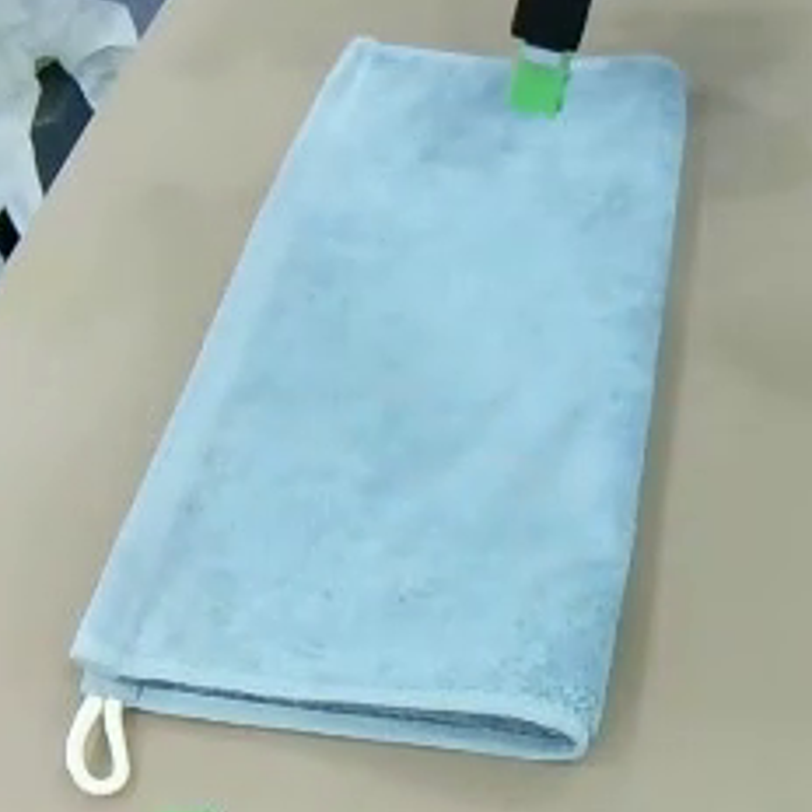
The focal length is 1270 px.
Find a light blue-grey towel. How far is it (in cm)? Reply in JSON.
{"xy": [372, 540], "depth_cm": 42.9}
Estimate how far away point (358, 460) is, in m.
0.449
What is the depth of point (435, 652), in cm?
40.5
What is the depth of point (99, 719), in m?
0.386
